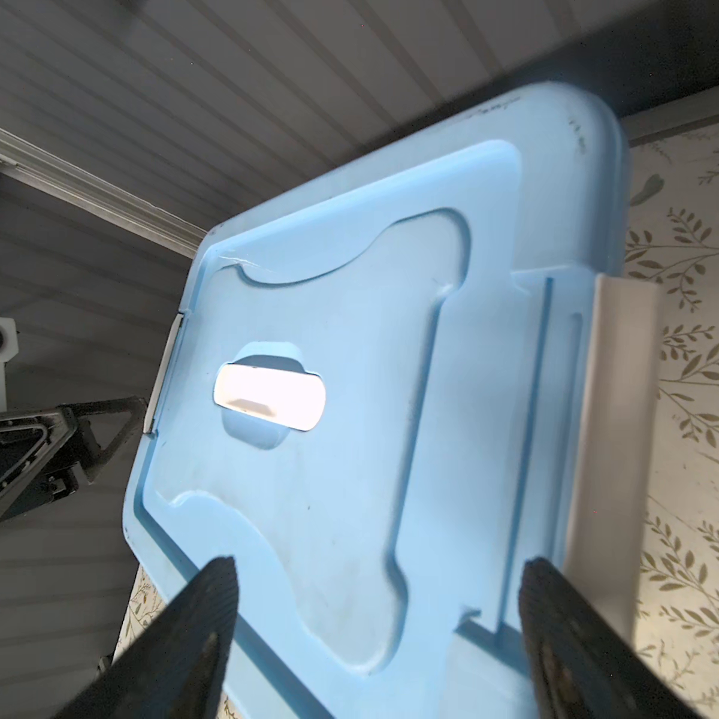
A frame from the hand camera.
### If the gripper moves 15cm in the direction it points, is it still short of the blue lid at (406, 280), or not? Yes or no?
No.

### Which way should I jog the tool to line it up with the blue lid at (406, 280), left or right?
Right.

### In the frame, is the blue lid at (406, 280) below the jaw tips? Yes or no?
No.

